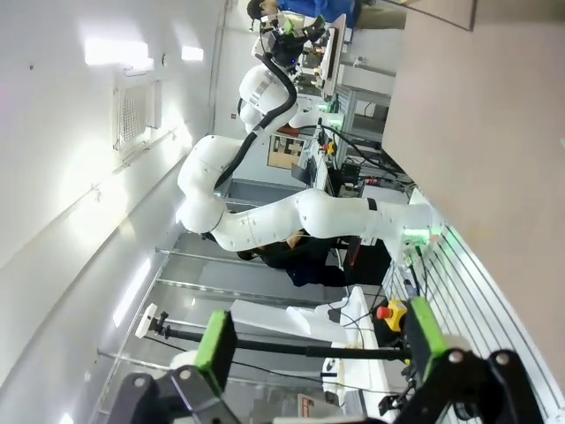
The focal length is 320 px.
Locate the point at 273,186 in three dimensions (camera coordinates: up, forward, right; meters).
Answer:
(0.569, 5.251, -0.067)

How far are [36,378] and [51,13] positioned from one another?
2.383 meters

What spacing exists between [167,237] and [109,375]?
200.0 cm

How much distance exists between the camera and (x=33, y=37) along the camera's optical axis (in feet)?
3.805

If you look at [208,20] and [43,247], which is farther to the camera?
[208,20]

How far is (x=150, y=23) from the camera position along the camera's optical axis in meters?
2.392

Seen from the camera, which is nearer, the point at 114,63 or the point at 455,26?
the point at 455,26

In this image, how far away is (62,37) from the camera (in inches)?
55.13

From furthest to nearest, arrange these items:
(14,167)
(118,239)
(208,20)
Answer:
1. (208,20)
2. (118,239)
3. (14,167)

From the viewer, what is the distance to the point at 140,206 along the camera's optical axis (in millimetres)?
3188

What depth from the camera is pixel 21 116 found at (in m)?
1.294

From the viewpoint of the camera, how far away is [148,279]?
3488 millimetres

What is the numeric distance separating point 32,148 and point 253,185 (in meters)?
3.931

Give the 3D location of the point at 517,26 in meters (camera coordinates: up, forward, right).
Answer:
(0.297, 0.319, 0.366)

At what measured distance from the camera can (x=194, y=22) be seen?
331.9 cm

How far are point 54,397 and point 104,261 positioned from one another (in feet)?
4.262

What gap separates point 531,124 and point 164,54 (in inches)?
132.23

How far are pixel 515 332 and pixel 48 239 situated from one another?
7.758 feet

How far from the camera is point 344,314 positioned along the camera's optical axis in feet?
3.624

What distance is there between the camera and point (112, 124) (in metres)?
2.292

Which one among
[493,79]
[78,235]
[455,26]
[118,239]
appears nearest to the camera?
[493,79]

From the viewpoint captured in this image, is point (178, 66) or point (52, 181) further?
point (178, 66)

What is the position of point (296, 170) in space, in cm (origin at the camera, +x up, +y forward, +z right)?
(48.9, 302.6, 17.9)
